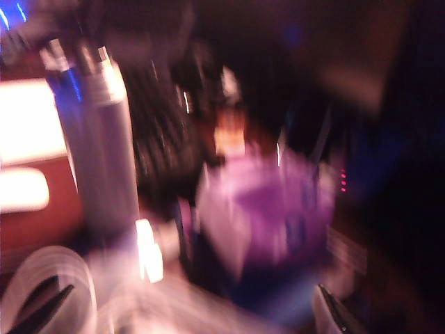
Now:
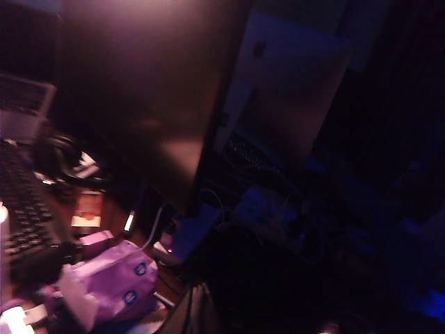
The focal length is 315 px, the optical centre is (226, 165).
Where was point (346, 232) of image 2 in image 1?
out of view
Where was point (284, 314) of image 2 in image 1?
out of view
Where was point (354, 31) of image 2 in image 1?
out of view
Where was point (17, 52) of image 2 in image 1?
out of view
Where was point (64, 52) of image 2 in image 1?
out of view
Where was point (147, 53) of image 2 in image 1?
out of view
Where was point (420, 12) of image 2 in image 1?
out of view
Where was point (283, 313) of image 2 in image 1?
out of view
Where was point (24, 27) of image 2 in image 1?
out of view
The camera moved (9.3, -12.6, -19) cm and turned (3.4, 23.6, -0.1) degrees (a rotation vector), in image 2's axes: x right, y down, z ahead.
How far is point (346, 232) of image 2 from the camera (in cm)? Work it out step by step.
Match in image 1: out of view, so can't triangulate
Estimated depth ≈ 80.4 cm
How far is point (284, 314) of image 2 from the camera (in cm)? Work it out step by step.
Match in image 1: out of view, so can't triangulate
Estimated depth ≈ 64.9 cm
